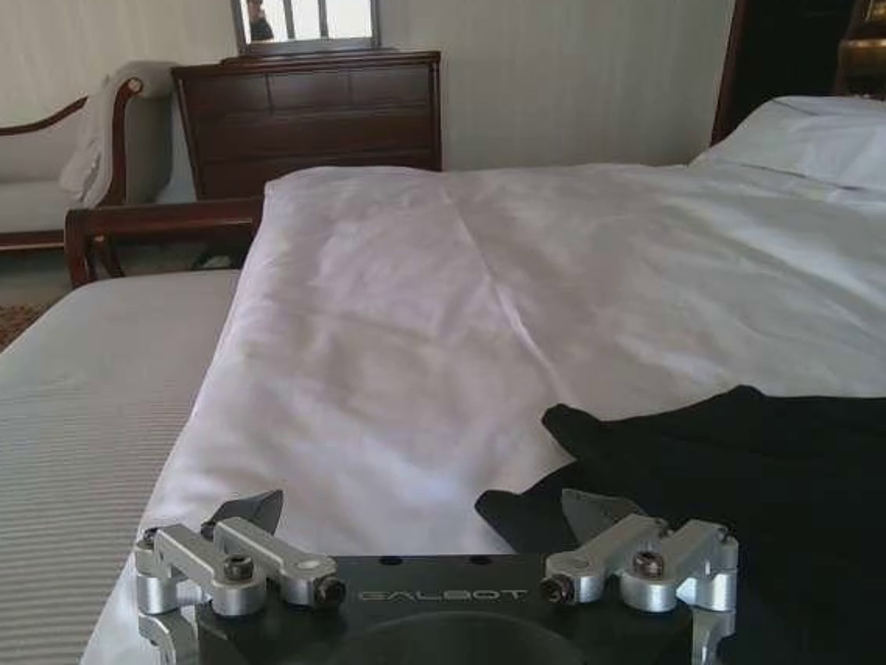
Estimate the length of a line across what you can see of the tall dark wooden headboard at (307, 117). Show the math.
True span ≈ 113.5 cm
Opposite edges: (186, 136), (438, 98)
Span in the image = √((438 - 186)² + (136 - 98)²) = 255 px
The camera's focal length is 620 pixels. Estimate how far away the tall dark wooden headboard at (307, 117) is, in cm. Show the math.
Distance from the camera = focal length · true span / span in the image = 620 · 113.5 / 255 = 276.0 cm
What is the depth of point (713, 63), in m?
3.203
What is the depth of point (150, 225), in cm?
141.5
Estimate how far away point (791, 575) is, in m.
0.316
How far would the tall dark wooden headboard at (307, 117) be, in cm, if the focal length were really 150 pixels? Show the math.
Distance from the camera = focal length · true span / span in the image = 150 · 113.5 / 255 = 66.8 cm
